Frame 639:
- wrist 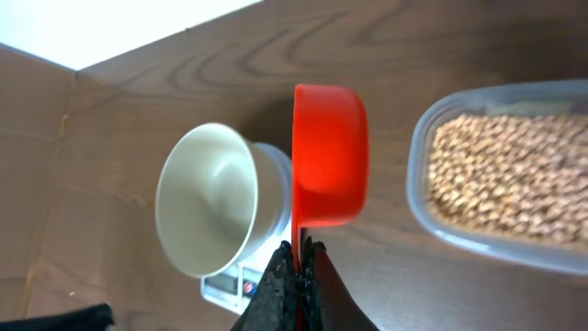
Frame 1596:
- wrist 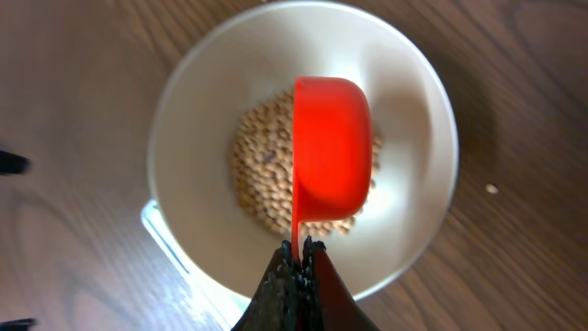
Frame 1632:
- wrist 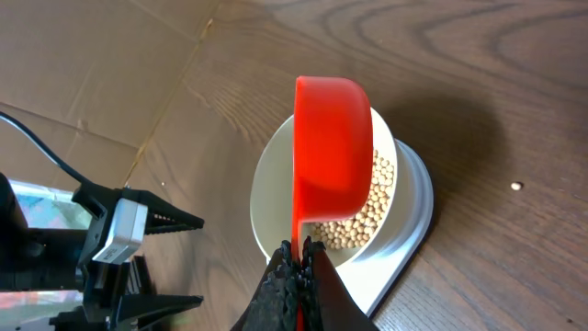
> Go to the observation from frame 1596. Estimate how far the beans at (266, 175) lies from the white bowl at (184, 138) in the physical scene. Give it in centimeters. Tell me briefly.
Close to 6.2 cm.
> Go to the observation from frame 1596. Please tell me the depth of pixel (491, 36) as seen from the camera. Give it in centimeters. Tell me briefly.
Estimated at 24.4 cm.
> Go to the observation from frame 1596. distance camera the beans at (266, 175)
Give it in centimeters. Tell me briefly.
Somewhere near 21.7 cm.
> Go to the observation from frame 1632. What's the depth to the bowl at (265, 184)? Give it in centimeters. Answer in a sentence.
It's about 33.1 cm away.
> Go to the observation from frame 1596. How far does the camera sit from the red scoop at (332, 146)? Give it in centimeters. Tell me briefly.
Around 9.5 cm.
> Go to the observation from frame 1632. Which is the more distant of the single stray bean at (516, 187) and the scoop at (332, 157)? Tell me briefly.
Probably the single stray bean.
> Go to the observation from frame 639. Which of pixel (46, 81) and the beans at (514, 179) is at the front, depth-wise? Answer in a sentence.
The beans at (514, 179) are closer to the camera.
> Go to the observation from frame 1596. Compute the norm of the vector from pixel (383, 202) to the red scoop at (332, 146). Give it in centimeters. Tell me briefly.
Straight line: 11.7 cm.
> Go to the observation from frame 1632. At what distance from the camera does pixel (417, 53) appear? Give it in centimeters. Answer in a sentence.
I'd say 35.9 cm.
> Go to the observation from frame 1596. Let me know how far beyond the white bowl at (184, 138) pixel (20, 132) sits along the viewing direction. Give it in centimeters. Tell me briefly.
13.8 cm, approximately.
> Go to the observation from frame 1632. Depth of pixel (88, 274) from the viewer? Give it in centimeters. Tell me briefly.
Maybe 25.9 cm.
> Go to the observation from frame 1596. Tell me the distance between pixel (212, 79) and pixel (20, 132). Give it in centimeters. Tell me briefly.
28.2 cm
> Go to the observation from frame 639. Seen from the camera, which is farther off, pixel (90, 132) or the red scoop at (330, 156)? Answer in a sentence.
Pixel (90, 132), it's more distant.
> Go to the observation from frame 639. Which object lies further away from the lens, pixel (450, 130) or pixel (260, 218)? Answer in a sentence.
The farther one is pixel (260, 218).
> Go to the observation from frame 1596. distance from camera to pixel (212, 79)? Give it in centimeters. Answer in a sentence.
I'd say 19.3 cm.
